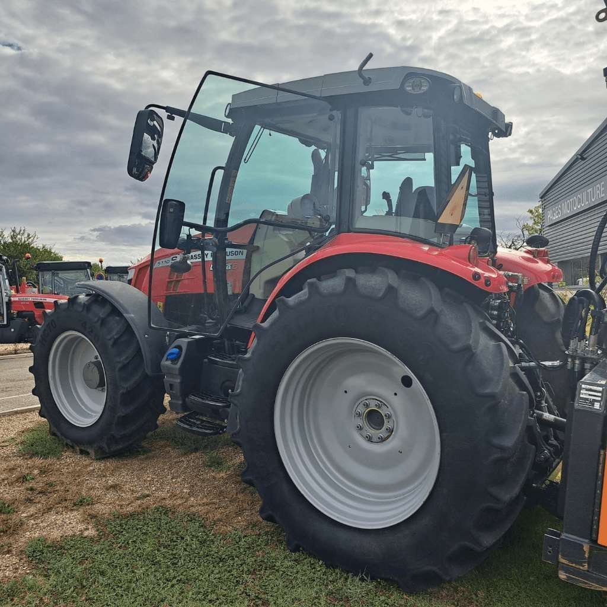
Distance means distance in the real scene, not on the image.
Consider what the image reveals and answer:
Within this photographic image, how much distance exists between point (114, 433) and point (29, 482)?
0.61m

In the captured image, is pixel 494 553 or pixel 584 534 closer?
pixel 584 534

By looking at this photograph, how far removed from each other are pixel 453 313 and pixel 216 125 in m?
2.19

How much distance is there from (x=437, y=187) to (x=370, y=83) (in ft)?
2.18

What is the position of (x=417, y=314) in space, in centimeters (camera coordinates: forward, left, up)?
(231, -48, -5)

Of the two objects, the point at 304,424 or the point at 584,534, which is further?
the point at 304,424

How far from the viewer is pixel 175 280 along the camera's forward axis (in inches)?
157

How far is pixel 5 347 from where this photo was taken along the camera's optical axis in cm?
1303

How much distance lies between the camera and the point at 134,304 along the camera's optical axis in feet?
13.3

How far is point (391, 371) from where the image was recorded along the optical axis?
2664mm

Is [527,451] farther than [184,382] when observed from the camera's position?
No

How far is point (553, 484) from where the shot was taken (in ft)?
7.77

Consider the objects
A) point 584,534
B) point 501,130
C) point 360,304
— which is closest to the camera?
point 584,534

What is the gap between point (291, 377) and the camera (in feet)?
8.93

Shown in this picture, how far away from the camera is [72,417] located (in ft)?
14.2

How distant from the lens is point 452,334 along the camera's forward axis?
2.24 meters

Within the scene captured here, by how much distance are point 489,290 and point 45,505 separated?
2.82 meters

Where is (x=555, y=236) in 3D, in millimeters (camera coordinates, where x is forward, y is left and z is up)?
(29969, -13862, 3706)

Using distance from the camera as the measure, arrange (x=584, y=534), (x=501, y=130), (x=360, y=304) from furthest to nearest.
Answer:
(x=501, y=130)
(x=360, y=304)
(x=584, y=534)

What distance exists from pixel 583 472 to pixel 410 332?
2.71 ft

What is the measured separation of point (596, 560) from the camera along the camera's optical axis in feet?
6.50

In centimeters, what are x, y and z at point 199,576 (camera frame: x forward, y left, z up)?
(247, 47, -124)

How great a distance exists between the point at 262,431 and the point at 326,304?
0.74 metres
